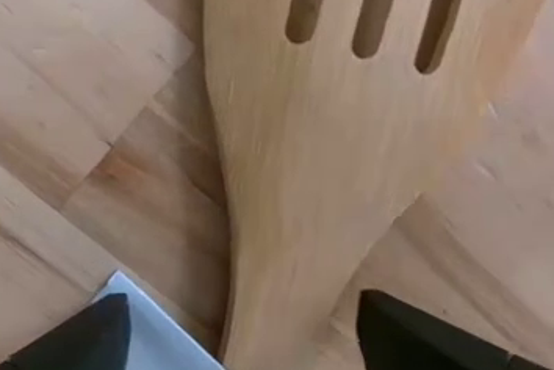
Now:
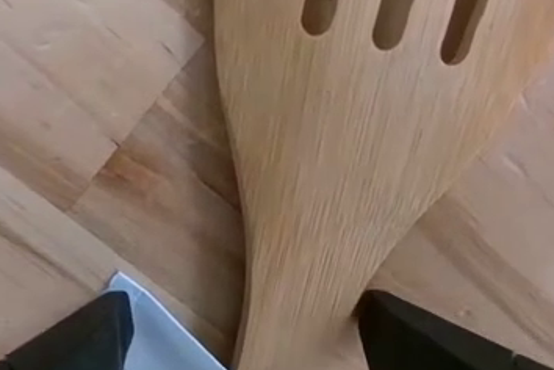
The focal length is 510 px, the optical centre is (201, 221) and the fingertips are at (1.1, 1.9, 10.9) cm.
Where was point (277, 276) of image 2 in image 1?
[262, 274]
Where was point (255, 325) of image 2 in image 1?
[241, 321]
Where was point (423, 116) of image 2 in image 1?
[399, 123]
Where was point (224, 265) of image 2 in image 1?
[209, 261]
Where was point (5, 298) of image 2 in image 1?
out of view
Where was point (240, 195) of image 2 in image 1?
[226, 195]
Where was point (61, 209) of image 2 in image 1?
[54, 206]
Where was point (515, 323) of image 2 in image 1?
[489, 322]
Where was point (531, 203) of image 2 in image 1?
[502, 206]
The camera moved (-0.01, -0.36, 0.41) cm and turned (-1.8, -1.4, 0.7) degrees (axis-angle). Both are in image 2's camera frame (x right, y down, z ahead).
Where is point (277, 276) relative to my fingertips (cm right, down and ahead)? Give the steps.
Same point in image 1: (262, 274)
Lens distortion: small
Corrected for the turn = (262, 274) rotated by (1.8, 1.4, -0.7) degrees = (275, 257)
Parallax in y = 257 - 276 = -19 px
Pixels from centre = 257 - 221 = 36 px
Depth = (focal length * move down - pixels from centre * move ahead) / parallax = (510 * (-0.36) - 36 * 0.41) / (-19) = (-183.6 - 14.76) / (-19) = -198.36 / (-19) = 10.4 cm
Right of the camera = (x - centre x) * depth / focal length = (277 - 201) * 10.4 / 510 = 1.5 cm
Down from the camera = (y - centre y) * depth / focal length = (276 - 221) * 10.4 / 510 = 1.1 cm
Offset = (right, down, depth) - fingertips = (1.5, 1.1, 10.4) - (1.1, 1.9, 10.9) = (0.4, -0.8, -0.5) cm
Between the fingers? yes
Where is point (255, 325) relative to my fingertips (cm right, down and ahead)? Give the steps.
Same point in image 1: (241, 321)
Lens distortion: small
Corrected for the turn = (241, 321) rotated by (1.8, 1.4, -0.7) degrees = (254, 304)
Parallax in y = 304 - 325 = -21 px
Pixels from centre = 304 - 221 = 83 px
Depth = (focal length * move down - pixels from centre * move ahead) / parallax = (510 * (-0.36) - 83 * 0.41) / (-21) = (-183.6 - 34.03) / (-21) = -217.63 / (-21) = 10.4 cm
Right of the camera = (x - centre x) * depth / focal length = (255 - 201) * 10.4 / 510 = 1.1 cm
Down from the camera = (y - centre y) * depth / focal length = (325 - 221) * 10.4 / 510 = 2.1 cm
Offset = (right, down, depth) - fingertips = (1.1, 2.1, 10.4) - (1.1, 1.9, 10.9) = (0.0, 0.2, -0.5) cm
Between the fingers? yes
